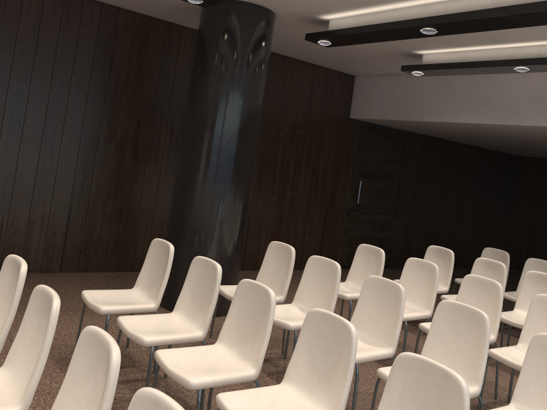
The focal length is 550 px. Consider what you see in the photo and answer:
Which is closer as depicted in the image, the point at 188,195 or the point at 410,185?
the point at 188,195

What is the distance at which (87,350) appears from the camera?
220 centimetres

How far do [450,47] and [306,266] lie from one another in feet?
10.4

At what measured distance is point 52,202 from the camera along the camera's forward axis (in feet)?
20.2

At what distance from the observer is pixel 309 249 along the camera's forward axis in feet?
28.7

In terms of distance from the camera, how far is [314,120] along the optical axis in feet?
27.6

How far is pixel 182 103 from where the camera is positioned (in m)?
6.95

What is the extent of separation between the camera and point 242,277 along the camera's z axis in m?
7.54

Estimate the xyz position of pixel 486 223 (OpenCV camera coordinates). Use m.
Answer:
(4.46, 0.36, 11.84)

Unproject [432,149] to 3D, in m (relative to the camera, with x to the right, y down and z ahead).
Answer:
(2.96, -1.04, 10.35)

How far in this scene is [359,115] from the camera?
8.72m

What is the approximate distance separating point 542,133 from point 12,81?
6504 millimetres

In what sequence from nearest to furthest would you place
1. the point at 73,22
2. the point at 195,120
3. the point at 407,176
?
the point at 195,120 → the point at 73,22 → the point at 407,176

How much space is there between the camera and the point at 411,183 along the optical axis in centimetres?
1010

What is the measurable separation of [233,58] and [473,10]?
225 cm

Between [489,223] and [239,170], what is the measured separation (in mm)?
8068

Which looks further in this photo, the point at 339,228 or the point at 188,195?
the point at 339,228

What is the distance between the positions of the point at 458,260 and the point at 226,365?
29.6ft

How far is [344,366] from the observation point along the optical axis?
279 cm

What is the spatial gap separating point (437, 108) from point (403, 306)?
4.41 m

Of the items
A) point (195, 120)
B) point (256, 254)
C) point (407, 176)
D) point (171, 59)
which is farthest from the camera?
point (407, 176)

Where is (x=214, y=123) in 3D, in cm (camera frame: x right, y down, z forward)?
(-59, -81, 539)
